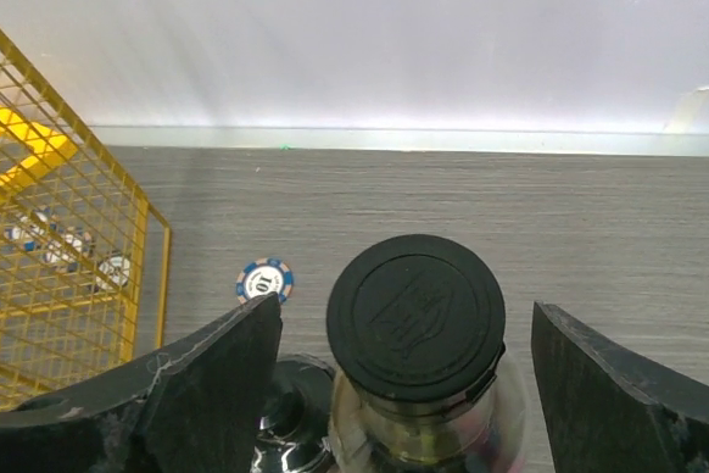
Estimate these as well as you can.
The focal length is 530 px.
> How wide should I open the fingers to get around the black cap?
0.030 m.
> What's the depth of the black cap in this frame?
0.090 m.
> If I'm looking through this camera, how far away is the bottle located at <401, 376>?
0.085 m.
